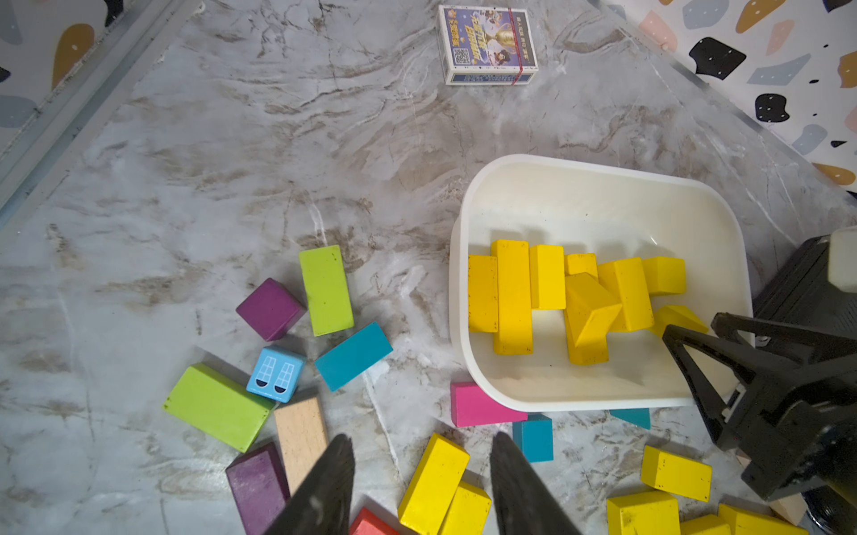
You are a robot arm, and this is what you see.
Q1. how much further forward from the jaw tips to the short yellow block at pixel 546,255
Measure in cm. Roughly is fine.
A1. Approximately 16 cm.

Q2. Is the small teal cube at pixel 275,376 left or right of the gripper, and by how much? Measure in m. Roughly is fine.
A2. Roughly 0.10 m to the left.

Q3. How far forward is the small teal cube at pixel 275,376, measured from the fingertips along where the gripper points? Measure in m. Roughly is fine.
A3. Looks like 0.09 m.

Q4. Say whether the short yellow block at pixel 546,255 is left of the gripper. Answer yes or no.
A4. no

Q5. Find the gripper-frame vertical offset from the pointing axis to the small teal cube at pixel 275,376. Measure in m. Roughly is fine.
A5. The gripper should go 0.06 m down.

